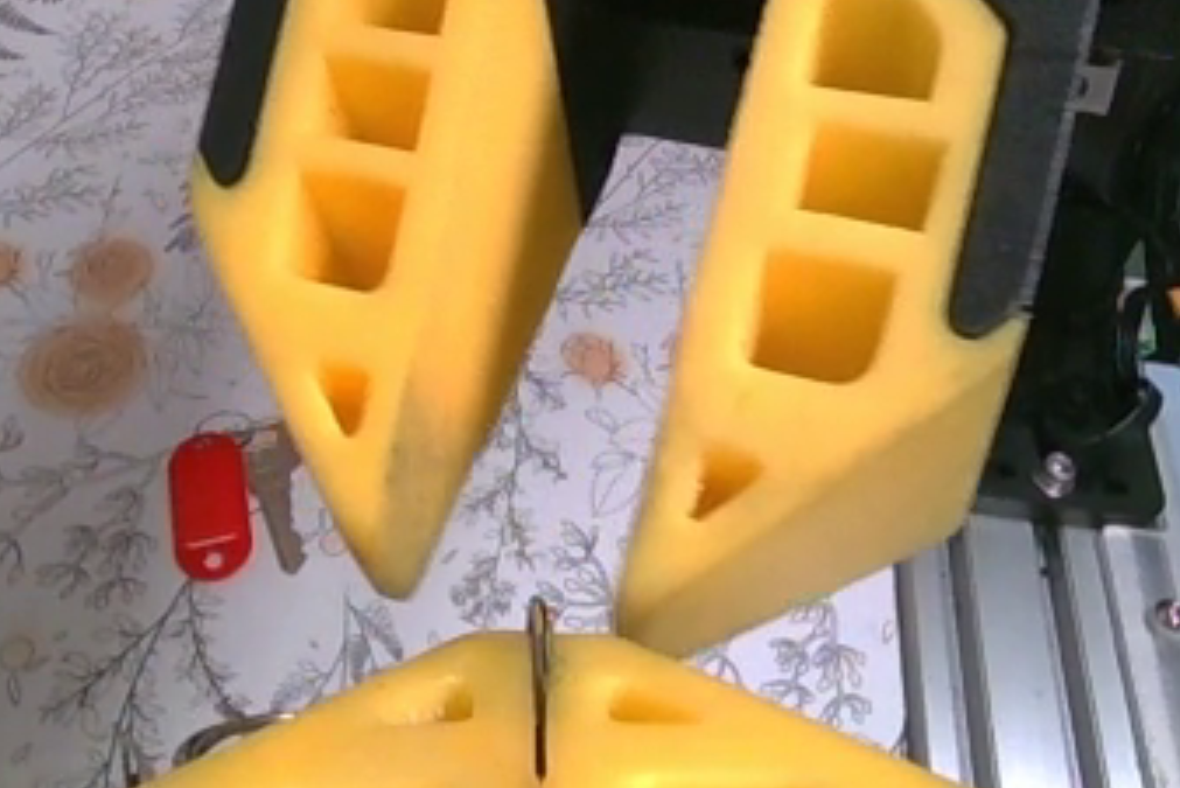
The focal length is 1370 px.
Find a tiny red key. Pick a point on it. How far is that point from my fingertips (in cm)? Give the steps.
Where the fingertips would meet: pixel (538, 701), depth ~ 9.4 cm
Tiny red key: pixel (208, 481), depth ~ 39.9 cm
Ahead = object depth - fingertip depth = 39.9 - 9.4 = 30.5 cm
Right of the fingertips ~ -9.1 cm
Down from the fingertips ~ 4.7 cm
Distance = sqrt(ahead**2 + right**2 + down**2) = sqrt(30.5**2 + (-9.1)**2 + 4.7**2) = 32.2 cm
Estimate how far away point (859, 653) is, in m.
0.383
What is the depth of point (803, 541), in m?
0.109
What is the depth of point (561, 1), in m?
0.142
